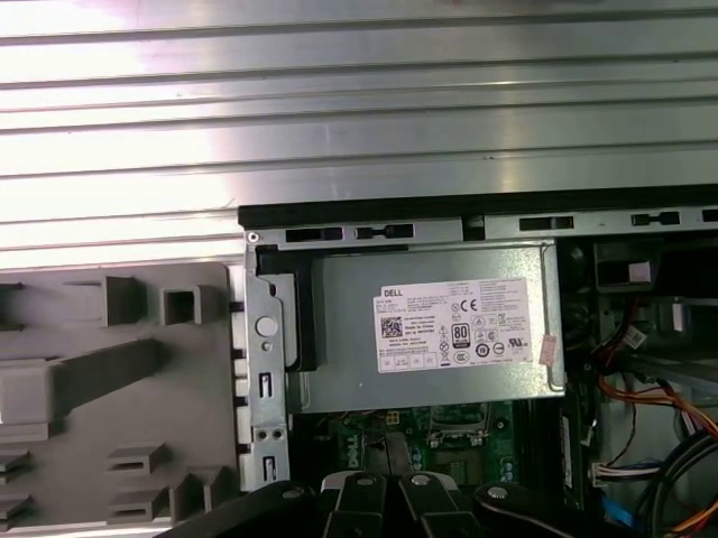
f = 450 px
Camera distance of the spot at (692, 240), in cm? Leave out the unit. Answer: 27.6
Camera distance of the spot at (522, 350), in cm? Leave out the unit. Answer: 22.0
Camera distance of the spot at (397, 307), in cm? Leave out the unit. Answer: 22.0
